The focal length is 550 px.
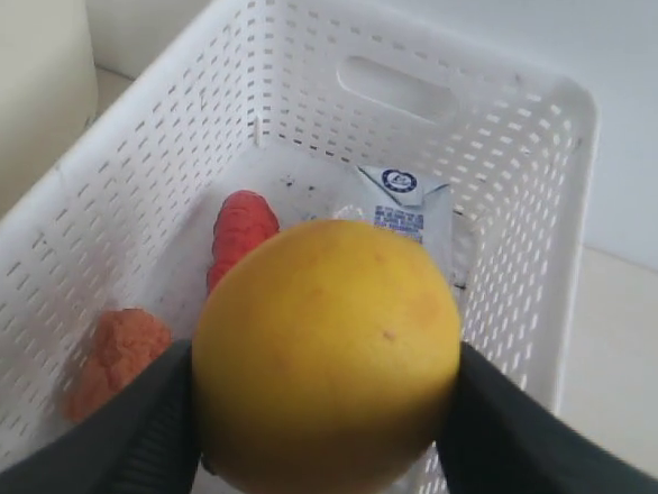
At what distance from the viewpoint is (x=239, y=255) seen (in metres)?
0.214

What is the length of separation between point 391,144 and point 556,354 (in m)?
0.138

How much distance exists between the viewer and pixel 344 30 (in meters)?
0.222

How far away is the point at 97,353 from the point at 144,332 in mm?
17

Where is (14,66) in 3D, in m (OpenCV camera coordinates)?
(-0.112, -0.064, 0.194)

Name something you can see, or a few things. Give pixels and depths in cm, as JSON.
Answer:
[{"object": "yellow lemon", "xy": [326, 350], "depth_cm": 9.0}]

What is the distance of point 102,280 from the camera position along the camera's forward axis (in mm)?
194

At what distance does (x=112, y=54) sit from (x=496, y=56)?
194mm

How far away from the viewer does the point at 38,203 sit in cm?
14.5

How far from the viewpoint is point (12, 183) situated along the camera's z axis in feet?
0.730

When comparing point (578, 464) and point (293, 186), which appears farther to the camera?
point (293, 186)

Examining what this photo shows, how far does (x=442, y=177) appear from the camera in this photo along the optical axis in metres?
0.260

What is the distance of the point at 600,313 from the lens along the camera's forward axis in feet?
0.853

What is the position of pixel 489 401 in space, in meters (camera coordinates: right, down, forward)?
(0.026, 0.025, 0.093)

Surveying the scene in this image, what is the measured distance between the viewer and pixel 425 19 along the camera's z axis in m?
0.213

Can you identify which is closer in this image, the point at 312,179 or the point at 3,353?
the point at 3,353

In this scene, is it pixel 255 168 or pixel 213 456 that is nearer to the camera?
pixel 213 456

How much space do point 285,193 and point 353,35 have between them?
8.1 cm
